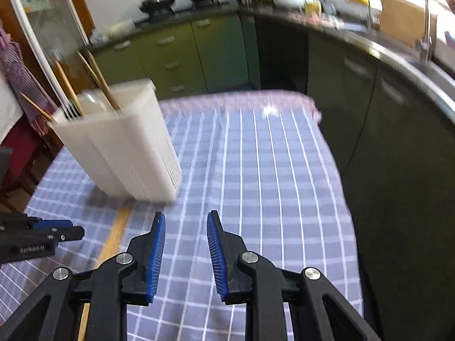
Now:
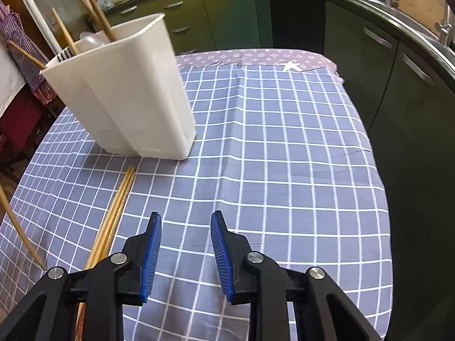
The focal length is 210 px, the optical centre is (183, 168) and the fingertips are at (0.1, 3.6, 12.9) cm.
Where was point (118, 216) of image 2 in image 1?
[115, 248]
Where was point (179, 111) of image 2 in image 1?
[167, 164]
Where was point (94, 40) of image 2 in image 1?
[95, 100]
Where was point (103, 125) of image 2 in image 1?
[102, 173]
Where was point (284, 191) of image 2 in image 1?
[256, 225]
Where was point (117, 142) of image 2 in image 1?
[115, 187]
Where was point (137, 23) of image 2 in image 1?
[131, 91]
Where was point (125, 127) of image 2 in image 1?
[122, 176]
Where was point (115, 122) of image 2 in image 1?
[114, 171]
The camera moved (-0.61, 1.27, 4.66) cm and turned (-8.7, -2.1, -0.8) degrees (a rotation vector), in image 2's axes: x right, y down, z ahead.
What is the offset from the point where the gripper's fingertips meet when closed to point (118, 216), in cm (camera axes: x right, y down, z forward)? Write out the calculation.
In image 1: (115, 248)
Lens distortion: too large to triangulate
Depth by eye ≈ 23.0 cm
Right of the camera ≈ -7.5 cm
Down from the camera ≈ 5.5 cm
From the fingertips = (right, down, depth) − fingertips = (-7.5, 5.5, 23.0) − (0.1, 3.6, 12.9) = (-7.6, 1.9, 10.1) cm
Would closing now pinch that exact spot? no
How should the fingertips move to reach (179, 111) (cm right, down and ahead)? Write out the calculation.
In image 1: (167, 164)
Lens distortion: small
With the camera's turn undone = (167, 164) rotated by (8.7, 2.1, 0.8) degrees = (175, 132)
Disparity in y = 132 − 111 = 21 px
Pixels from centre = 132 − 168 = -36 px
Depth = (focal length × move down − pixels from centre × move ahead) ÷ disparity = (210 × 1.27 − (-36) × 4.66) ÷ 21 = (266.7 − (-167.76)) ÷ 21 = 434.46 ÷ 21 = 20.7 cm
Right of the camera ≈ -0.4 cm
Down from the camera ≈ -5.8 cm
From the fingertips = (right, down, depth) − fingertips = (-0.4, -5.8, 20.7) − (0.1, 3.6, 12.9) = (-0.5, -9.4, 7.8) cm
Would closing now pinch that exact spot? no
